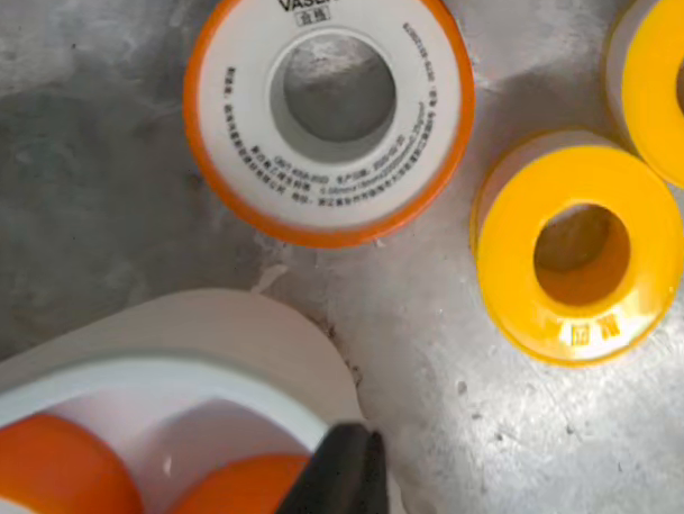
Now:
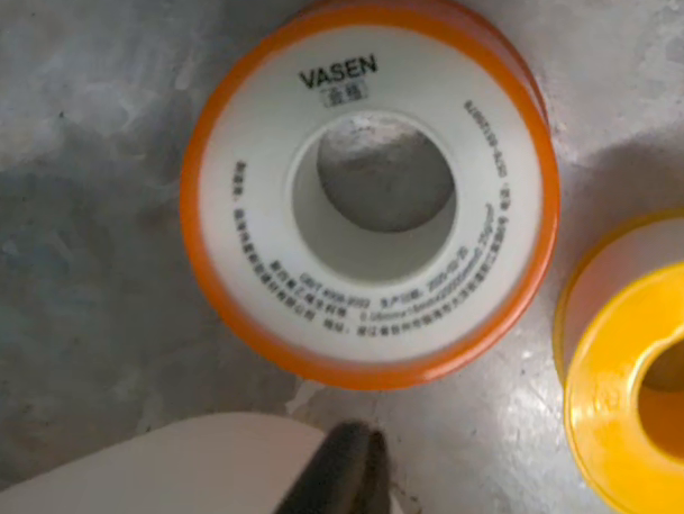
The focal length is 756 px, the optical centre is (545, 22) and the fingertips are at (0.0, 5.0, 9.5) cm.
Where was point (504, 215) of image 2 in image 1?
[432, 111]
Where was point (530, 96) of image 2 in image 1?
[453, 30]
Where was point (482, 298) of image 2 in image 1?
[415, 175]
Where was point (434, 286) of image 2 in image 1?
[378, 166]
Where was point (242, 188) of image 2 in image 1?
[231, 88]
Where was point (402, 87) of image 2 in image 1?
[356, 11]
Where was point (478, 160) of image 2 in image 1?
[413, 68]
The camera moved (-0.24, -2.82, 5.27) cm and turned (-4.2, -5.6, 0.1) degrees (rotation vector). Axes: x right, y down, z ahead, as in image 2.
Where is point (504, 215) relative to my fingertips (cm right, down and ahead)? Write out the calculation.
In image 1: (432, 111)
Lens distortion: small
Corrected for the turn = (432, 111) rotated by (4.2, 5.6, -0.1) degrees = (507, 55)
Disparity in y = 55 - 215 = -160 px
Pixels from centre = 55 - 22 = 33 px
Depth = (focal length · move down - pixels from centre · move ahead) / disparity = (756 · (-2.82) - 33 · 5.27) / (-160) = (-2131.92 - 173.91) / (-160) = -2305.83 / (-160) = 14.4 cm
Right of the camera ≈ -0.8 cm
Down from the camera ≈ 3.4 cm
From the fingertips = (right, down, depth) - fingertips = (-0.8, 3.4, 14.4) - (0.0, 5.0, 9.5) = (-0.8, -1.6, 4.9) cm
Between the fingers? no
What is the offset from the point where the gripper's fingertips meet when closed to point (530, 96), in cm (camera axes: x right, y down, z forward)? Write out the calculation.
In image 1: (453, 30)
Lens distortion: small
Corrected for the turn = (453, 30) rotated by (4.2, 5.6, -0.1) degrees = (527, -25)
Disparity in y = -25 - 96 = -121 px
Pixels from centre = -25 - 22 = -47 px
Depth = (focal length · move down - pixels from centre · move ahead) / disparity = (756 · (-2.82) - (-47) · 5.27) / (-121) = (-2131.92 - (-247.69)) / (-121) = -1884.23 / (-121) = 15.6 cm
Right of the camera = (x - centre x) · depth / focal length = (530 - 545) · 15.6 / 756 = -0.3 cm
Down from the camera = (y - centre y) · depth / focal length = (96 - 22) · 15.6 / 756 = 1.5 cm
From the fingertips = (right, down, depth) - fingertips = (-0.3, 1.5, 15.6) - (0.0, 5.0, 9.5) = (-0.3, -3.5, 6.1) cm
Between the fingers? no
